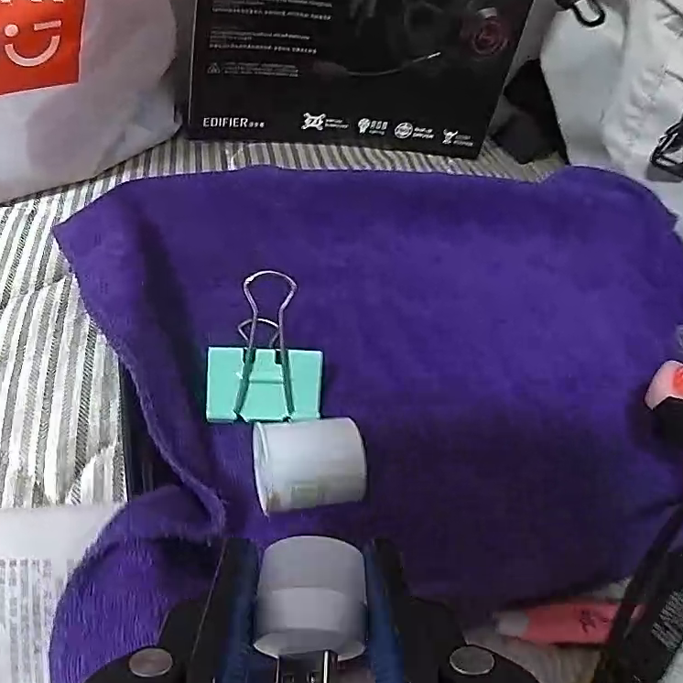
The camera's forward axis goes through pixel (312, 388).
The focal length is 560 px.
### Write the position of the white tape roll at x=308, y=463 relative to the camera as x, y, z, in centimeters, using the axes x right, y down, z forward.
(0.0, 1.6, 17.1)

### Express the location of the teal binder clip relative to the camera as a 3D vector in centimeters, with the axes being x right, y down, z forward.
(-2.0, -1.1, 20.2)

